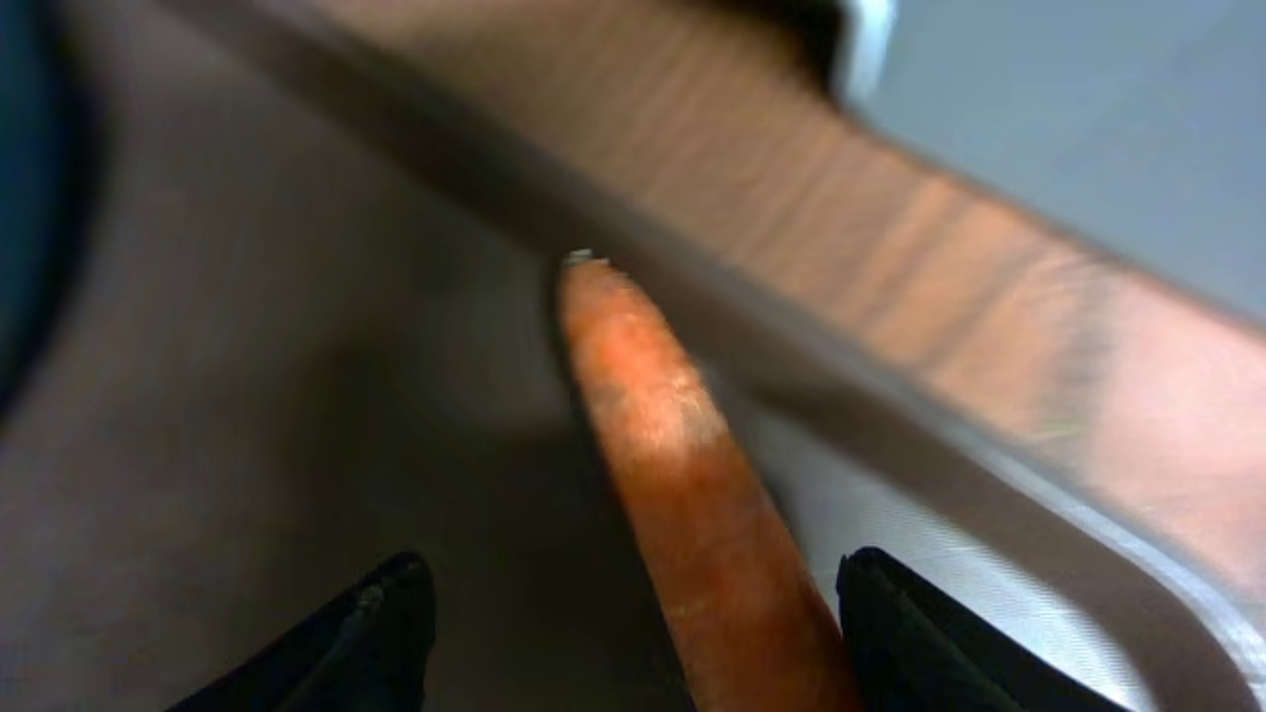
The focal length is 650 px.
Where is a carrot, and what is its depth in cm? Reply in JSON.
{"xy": [754, 629], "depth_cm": 8.6}
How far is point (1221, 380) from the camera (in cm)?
11.0
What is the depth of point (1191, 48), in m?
0.08
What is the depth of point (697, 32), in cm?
12.9
